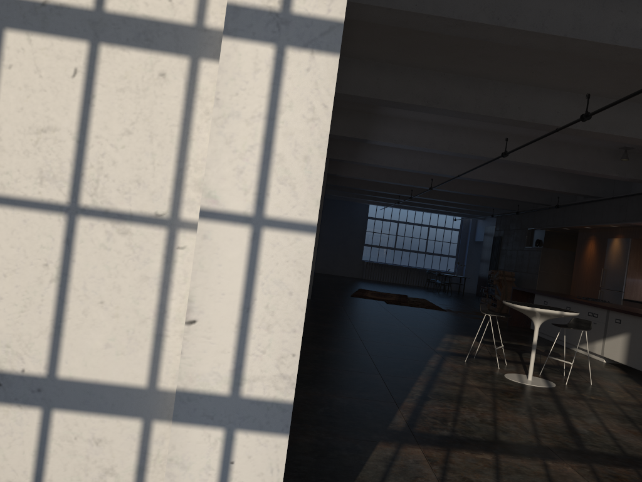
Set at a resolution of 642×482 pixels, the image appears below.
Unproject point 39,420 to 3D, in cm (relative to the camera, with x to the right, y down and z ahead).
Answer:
(-110, 60, 200)

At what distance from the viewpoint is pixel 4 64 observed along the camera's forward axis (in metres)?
1.97

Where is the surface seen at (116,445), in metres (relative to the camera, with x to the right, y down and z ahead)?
(-0.83, 0.70, 2.02)

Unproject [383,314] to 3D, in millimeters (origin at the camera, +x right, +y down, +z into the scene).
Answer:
(861, 1365, 12317)

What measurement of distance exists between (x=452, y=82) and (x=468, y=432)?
5069 millimetres

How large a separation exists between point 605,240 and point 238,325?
13794 millimetres

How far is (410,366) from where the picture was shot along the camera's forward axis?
273 inches

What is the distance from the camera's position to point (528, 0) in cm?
489

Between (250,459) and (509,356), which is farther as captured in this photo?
(509,356)

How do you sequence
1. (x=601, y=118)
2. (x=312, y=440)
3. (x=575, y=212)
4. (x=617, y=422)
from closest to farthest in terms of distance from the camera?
(x=312, y=440)
(x=617, y=422)
(x=601, y=118)
(x=575, y=212)

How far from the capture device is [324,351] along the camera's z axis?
23.5ft

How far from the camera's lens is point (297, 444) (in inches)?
148

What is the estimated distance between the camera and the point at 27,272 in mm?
1990

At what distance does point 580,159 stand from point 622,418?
657cm

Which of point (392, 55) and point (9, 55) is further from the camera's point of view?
point (392, 55)

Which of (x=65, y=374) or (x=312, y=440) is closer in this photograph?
(x=65, y=374)

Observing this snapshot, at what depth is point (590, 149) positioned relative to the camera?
35.8ft

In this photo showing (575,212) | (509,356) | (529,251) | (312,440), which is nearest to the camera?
(312,440)

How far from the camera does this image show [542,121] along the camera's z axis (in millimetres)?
7871

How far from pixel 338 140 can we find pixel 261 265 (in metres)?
11.9

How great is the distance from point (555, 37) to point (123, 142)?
4286mm

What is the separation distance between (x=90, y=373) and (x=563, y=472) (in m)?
3.28

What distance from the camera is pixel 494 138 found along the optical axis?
10.8m
